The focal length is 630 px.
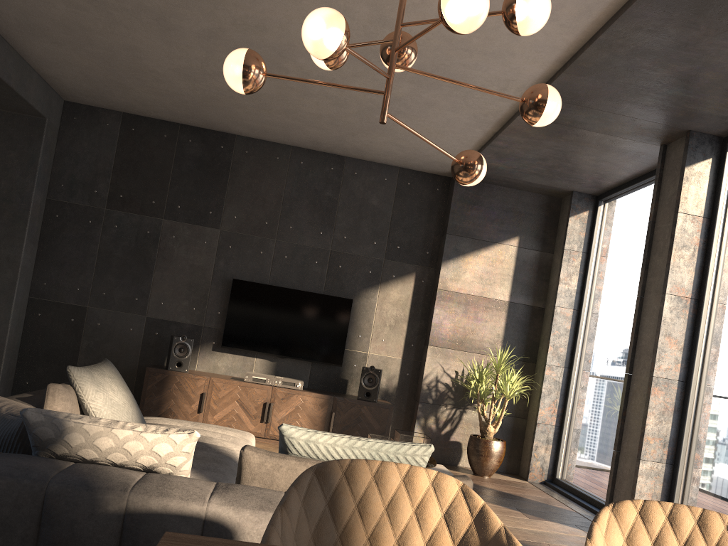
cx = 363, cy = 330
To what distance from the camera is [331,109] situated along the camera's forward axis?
5.44 m

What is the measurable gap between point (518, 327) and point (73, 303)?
4622mm

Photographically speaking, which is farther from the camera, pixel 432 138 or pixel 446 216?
pixel 446 216

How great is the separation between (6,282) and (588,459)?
18.9ft

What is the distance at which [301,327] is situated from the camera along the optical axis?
6558mm

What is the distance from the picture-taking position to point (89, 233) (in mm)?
6408

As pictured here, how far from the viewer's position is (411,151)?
6.18 metres

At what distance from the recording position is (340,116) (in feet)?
18.2

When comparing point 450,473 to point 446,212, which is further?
point 446,212

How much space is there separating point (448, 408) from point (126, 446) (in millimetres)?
5025

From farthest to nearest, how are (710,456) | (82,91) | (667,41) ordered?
(82,91) > (710,456) > (667,41)

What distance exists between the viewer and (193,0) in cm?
397

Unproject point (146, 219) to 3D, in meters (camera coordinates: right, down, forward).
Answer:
(-2.25, -1.15, 6.47)

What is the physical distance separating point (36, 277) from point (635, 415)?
571cm

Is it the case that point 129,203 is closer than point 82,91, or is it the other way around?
point 82,91

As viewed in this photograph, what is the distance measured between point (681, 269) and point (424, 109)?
2.32 m

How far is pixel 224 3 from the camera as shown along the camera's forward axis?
3.95 metres

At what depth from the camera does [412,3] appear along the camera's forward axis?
3.59m

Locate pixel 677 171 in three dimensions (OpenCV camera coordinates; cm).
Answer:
(233, -118, 467)

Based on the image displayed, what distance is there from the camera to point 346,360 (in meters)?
6.69

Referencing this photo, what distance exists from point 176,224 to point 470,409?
363cm

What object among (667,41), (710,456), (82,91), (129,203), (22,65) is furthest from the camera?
(129,203)

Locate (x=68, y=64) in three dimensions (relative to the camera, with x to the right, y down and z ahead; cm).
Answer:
(-254, -229, 540)
